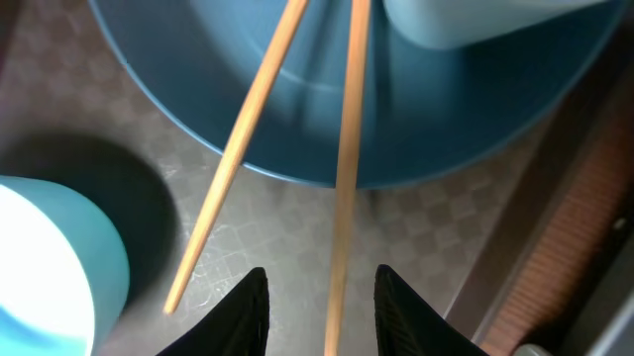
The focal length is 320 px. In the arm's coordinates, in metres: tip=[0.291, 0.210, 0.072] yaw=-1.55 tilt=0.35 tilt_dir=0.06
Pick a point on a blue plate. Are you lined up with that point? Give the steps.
Blue plate: pixel (454, 100)
Going straight down, the gripper lands at: (316, 229)
Gap right in the image ≈ 0.060 m
Gap up in the image ≈ 0.064 m
Image right, in the arm's axes = (cos(yaw), sin(yaw)) = (cos(-1.55), sin(-1.55)) = (0.021, -1.000)
Image up, in the arm's axes = (-sin(yaw), cos(yaw)) = (1.000, 0.021)
Move = gap right * image right + gap up * image up = 0.060 * (0.021, -1.000) + 0.064 * (1.000, 0.021) = (0.065, -0.059) m
Goal = tip + move = (0.291, 0.210) + (0.065, -0.059) = (0.356, 0.151) m
Length of the move = sqrt(0.065^2 + (-0.059)^2) = 0.088 m
Lined up (within 0.02 m)? 0.088 >= 0.02, so no
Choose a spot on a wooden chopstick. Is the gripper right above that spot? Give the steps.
Wooden chopstick: pixel (243, 130)
Going straight down, the gripper lands at: (316, 229)
Gap right in the image ≈ -0.026 m
Gap up in the image ≈ 0.050 m
Image right, in the arm's axes = (cos(yaw), sin(yaw)) = (cos(-1.55), sin(-1.55)) = (0.021, -1.000)
Image up, in the arm's axes = (-sin(yaw), cos(yaw)) = (1.000, 0.021)
Move = gap right * image right + gap up * image up = -0.026 * (0.021, -1.000) + 0.050 * (1.000, 0.021) = (0.049, 0.027) m
Goal = tip + move = (0.291, 0.210) + (0.049, 0.027) = (0.340, 0.237) m
Length of the move = sqrt(0.049^2 + 0.027^2) = 0.056 m
Lined up (within 0.02 m)? 0.056 >= 0.02, so no
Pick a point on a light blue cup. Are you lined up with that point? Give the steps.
Light blue cup: pixel (64, 270)
Going straight down, the gripper lands at: (316, 229)
Gap right in the image ≈ -0.138 m
Gap up in the image ≈ -0.024 m
Image right, in the arm's axes = (cos(yaw), sin(yaw)) = (cos(-1.55), sin(-1.55)) = (0.021, -1.000)
Image up, in the arm's axes = (-sin(yaw), cos(yaw)) = (1.000, 0.021)
Move = gap right * image right + gap up * image up = -0.138 * (0.021, -1.000) + (-0.024) * (1.000, 0.021) = (-0.027, 0.137) m
Goal = tip + move = (0.291, 0.210) + (-0.027, 0.137) = (0.264, 0.347) m
Length of the move = sqrt((-0.027)^2 + 0.137^2) = 0.140 m
Lined up (within 0.02 m)? 0.140 >= 0.02, so no
